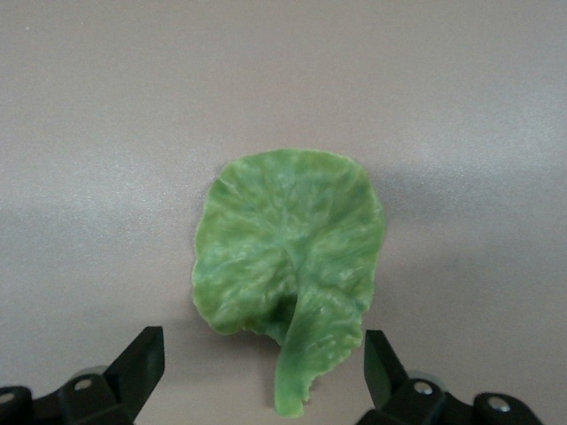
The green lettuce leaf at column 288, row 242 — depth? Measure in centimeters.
19.2 cm
